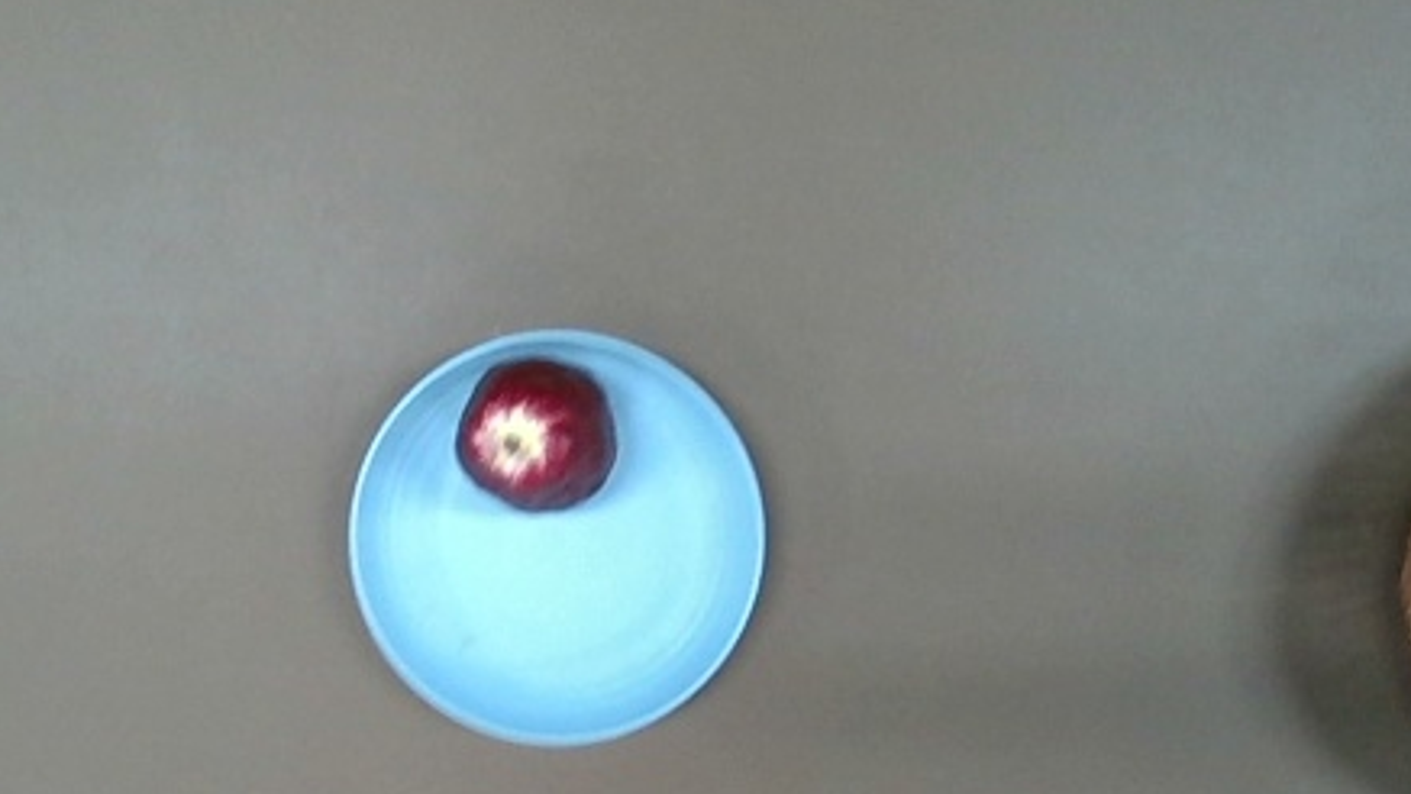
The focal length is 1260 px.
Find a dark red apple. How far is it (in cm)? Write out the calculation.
Position in the image: (537, 421)
Edge pixels: (460, 434), (611, 434)
Size in pixels = 611 − 460 = 151 px
True size ≈ 6.7 cm
Depth = focal length × true size ÷ size in pixels = 1260 × 6.7 ÷ 151 = 55.9 cm
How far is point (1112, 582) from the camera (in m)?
0.612
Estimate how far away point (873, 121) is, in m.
0.583
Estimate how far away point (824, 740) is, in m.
0.635
